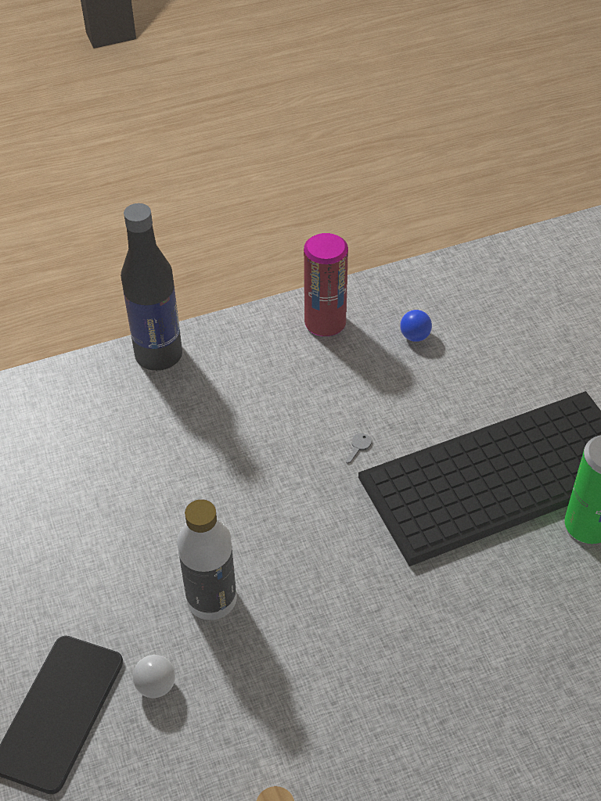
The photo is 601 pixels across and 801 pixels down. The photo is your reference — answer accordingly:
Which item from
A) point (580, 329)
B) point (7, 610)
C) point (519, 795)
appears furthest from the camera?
point (580, 329)

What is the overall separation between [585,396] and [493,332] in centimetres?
15.4

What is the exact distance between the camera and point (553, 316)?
153.1 centimetres

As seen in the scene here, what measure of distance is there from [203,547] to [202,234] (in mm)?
1941

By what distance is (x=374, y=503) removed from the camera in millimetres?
1340

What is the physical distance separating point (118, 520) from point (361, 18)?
8.709ft

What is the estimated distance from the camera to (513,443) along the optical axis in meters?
1.381

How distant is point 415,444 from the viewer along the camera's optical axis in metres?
1.401

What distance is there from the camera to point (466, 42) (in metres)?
3.536

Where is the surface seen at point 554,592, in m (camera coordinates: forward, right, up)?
(1.272, 0.270, -0.204)

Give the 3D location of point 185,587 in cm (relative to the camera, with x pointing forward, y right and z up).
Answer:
(123.2, -11.9, -19.2)

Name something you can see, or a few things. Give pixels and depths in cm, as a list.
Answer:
- phone [58,714]: 118.0 cm
- ball [153,676]: 117.1 cm

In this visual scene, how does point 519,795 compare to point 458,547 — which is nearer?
point 519,795

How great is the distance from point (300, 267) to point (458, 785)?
193.0cm

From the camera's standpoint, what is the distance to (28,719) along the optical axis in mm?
1177

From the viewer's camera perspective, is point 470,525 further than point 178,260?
No

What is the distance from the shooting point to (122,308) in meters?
2.848

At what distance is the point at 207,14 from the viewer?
11.958ft
